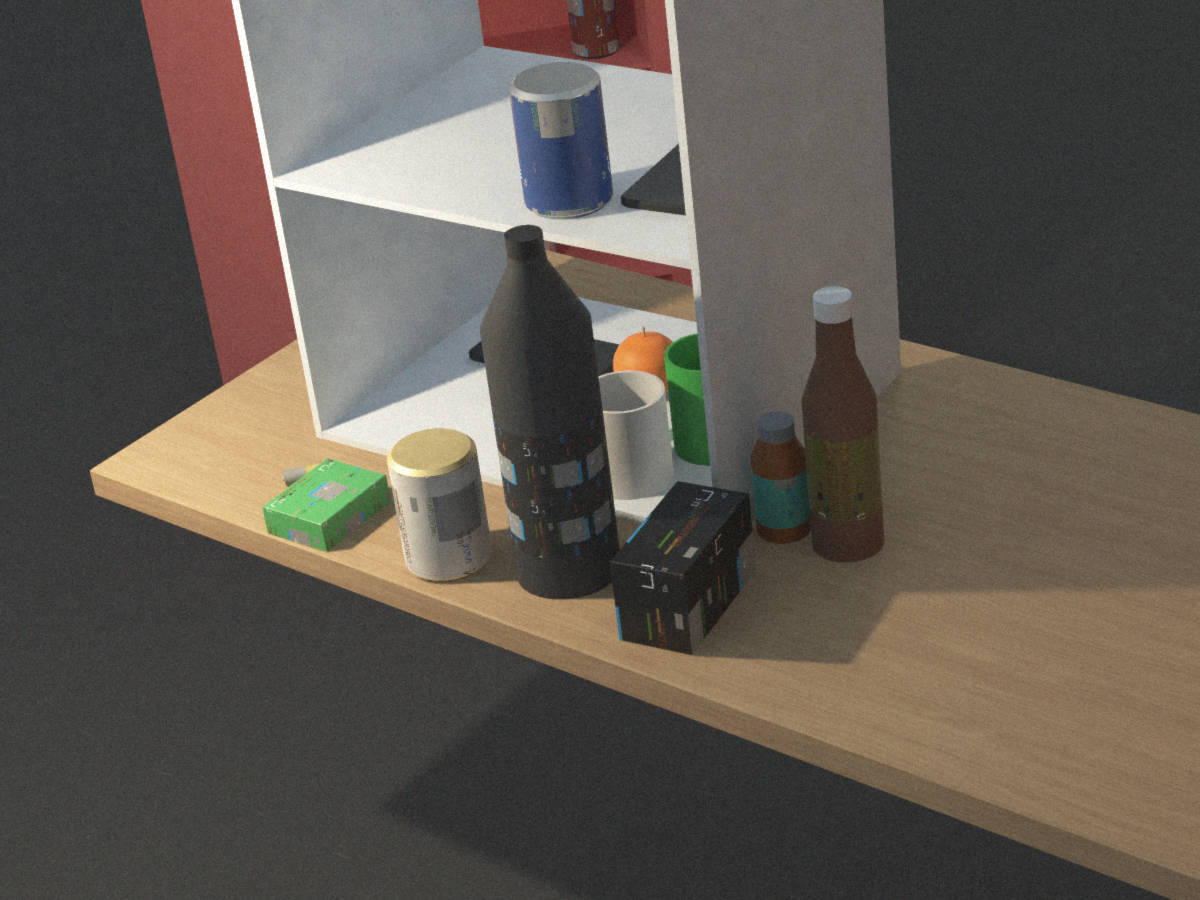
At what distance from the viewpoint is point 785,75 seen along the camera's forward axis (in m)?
1.94

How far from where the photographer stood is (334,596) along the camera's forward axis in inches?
123.23

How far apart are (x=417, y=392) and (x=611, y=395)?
255 mm

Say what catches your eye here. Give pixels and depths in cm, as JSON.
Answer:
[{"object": "mug", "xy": [636, 433], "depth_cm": 205.5}]

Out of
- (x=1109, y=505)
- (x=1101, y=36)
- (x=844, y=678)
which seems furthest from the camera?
(x=1101, y=36)

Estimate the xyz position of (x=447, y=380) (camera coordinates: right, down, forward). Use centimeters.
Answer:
(-14.5, -6.6, 230.4)

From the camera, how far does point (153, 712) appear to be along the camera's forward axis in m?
2.96

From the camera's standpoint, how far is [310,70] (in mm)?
2125

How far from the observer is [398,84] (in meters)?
2.23

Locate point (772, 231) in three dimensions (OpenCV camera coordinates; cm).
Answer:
(14.0, -17.8, 197.7)

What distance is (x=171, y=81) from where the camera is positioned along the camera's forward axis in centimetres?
317.6

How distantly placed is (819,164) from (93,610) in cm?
148.7

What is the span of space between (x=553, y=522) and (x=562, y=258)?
0.63 m

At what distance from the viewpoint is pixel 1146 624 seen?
1869 millimetres

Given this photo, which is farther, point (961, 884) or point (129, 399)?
point (129, 399)

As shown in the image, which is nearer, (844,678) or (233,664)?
(844,678)

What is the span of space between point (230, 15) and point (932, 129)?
5.010ft

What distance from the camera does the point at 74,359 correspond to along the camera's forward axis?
3776 mm
